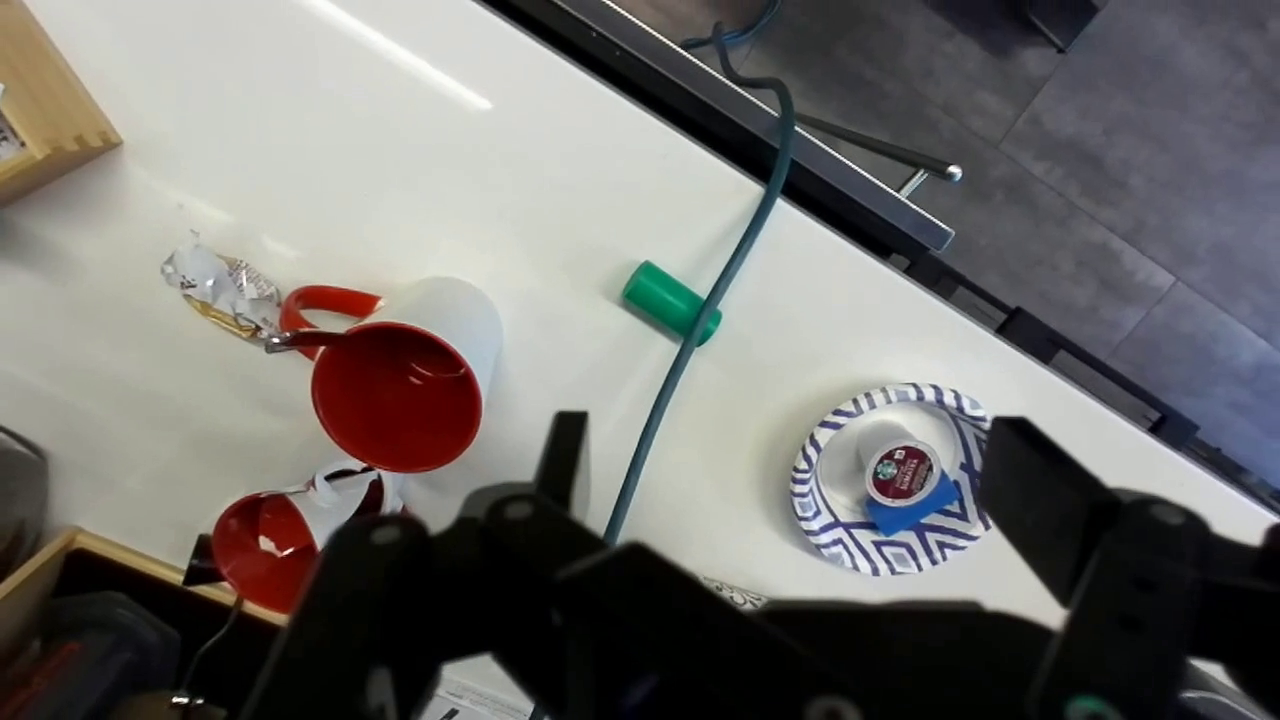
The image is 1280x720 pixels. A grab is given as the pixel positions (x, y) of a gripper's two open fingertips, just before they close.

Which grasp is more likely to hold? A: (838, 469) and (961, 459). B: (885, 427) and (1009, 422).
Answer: A

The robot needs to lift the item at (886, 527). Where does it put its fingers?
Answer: [[842, 471], [963, 465]]

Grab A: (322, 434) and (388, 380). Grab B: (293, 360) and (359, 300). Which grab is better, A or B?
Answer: A

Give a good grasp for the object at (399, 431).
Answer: [[388, 298], [492, 424]]

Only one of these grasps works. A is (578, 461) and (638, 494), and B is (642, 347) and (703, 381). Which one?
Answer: B

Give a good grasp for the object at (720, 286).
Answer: [[663, 333], [703, 353]]

